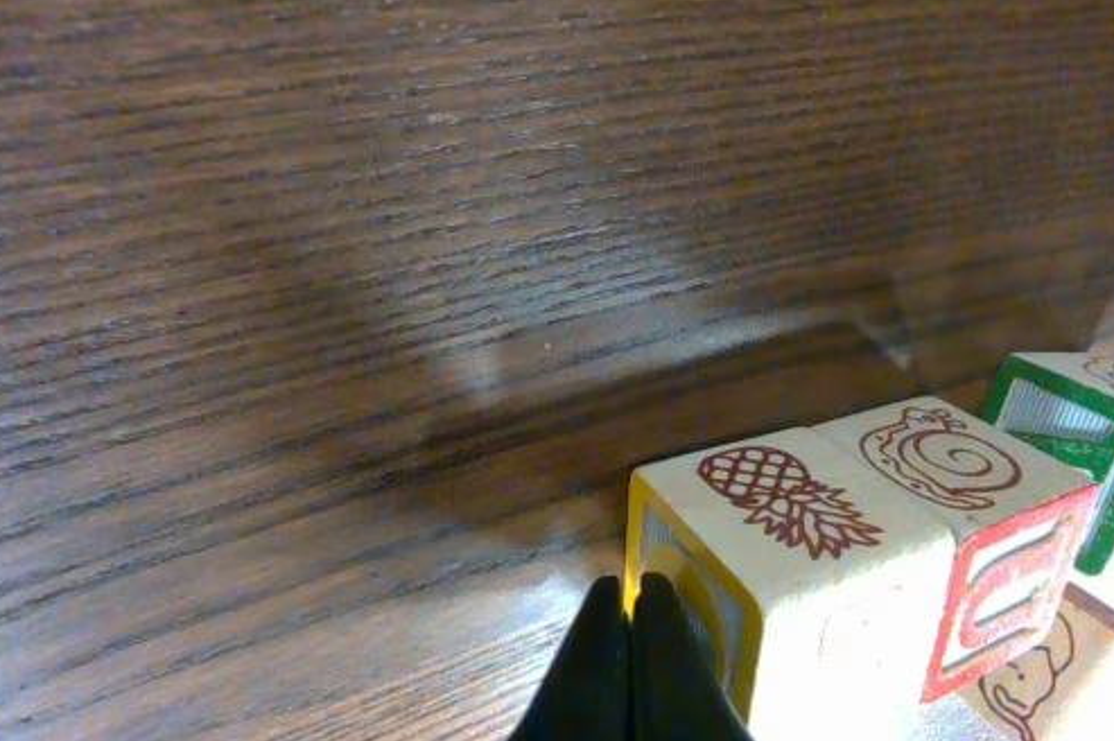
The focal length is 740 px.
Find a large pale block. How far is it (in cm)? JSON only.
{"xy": [1008, 498], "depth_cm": 9.8}
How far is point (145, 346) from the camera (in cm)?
6.7
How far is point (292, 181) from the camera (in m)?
0.07
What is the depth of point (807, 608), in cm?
8.0
